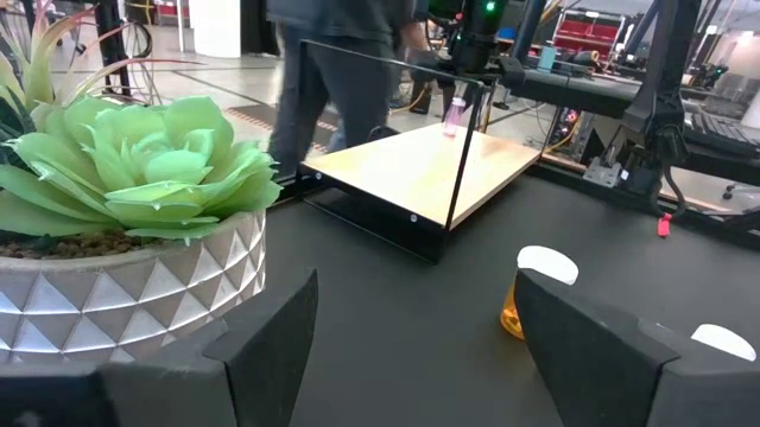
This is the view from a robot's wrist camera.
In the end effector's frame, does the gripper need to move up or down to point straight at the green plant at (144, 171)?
Move the gripper up.

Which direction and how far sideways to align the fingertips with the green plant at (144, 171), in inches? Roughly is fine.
From here, 4 inches to the left.

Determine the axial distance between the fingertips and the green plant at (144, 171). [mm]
About 34 millimetres, forward only.

